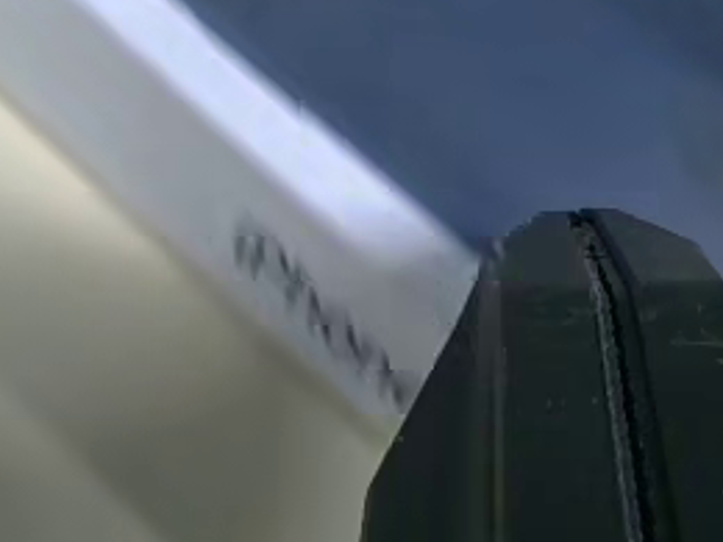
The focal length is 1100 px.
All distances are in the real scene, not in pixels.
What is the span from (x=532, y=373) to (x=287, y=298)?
5.9 cm

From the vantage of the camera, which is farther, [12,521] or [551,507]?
[12,521]

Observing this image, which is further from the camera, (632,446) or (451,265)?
(451,265)

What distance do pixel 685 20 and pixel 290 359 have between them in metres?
0.075

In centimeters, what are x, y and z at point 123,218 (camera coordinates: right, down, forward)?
(-2.9, -0.7, 13.7)

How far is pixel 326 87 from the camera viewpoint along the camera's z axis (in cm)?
12.2

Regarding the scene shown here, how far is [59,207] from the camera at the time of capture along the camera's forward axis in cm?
13.6

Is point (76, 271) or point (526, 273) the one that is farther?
point (76, 271)

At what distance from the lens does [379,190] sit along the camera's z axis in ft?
0.379

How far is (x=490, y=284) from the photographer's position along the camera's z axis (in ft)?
0.260

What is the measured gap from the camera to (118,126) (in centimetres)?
12.9

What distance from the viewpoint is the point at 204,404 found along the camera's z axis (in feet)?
0.414

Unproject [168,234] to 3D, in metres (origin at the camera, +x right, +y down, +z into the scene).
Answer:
(-0.023, -0.005, 0.134)

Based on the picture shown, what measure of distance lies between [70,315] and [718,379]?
0.268 feet

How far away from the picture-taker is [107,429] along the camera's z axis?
0.122 m

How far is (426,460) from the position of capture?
0.067 metres

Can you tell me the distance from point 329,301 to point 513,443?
57mm

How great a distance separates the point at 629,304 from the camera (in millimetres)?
75

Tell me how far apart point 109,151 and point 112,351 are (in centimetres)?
2.4

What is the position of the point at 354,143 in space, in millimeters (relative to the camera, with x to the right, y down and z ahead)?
(-1, -14, 118)
